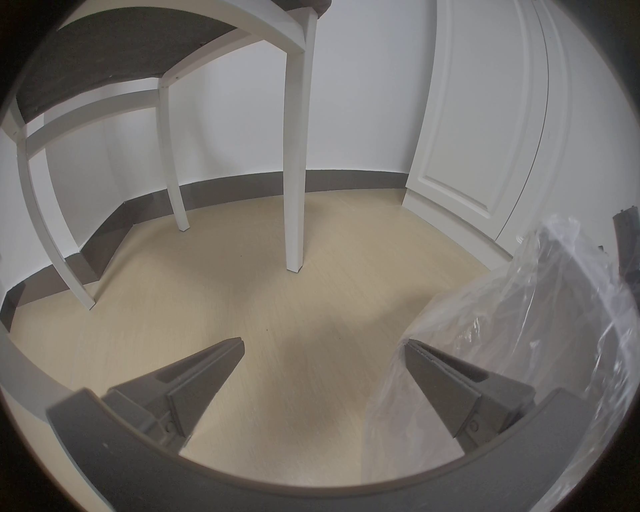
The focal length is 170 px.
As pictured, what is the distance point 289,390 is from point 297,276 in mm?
201

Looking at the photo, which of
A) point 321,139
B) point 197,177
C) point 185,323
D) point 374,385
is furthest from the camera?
point 321,139

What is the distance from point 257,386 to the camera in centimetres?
18.0

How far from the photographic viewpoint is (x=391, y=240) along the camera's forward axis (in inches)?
18.61

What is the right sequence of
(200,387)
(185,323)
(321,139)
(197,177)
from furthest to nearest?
(321,139), (197,177), (185,323), (200,387)

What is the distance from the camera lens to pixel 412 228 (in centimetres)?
54.6

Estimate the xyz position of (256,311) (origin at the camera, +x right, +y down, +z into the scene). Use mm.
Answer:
(-104, 89, 266)

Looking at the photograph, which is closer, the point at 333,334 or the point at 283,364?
the point at 283,364

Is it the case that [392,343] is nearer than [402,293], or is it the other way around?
[392,343]

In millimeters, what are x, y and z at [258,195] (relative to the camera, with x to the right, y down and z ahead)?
(-230, -234, 609)

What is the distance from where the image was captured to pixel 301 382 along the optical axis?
0.191m

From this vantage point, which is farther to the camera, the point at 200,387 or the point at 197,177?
the point at 197,177

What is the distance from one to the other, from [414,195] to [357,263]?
0.464 meters

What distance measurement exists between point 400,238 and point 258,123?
0.583m

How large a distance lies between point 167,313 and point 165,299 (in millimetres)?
34

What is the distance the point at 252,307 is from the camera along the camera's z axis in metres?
0.270

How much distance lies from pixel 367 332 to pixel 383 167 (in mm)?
807

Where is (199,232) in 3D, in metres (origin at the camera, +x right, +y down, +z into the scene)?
(-0.335, -0.067, 0.418)

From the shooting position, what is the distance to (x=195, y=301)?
0.261 metres

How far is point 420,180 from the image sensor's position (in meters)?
0.564

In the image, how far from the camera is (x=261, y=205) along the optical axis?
1.864 feet

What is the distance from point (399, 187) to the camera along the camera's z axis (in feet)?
2.959

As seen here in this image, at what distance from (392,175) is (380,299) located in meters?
0.775
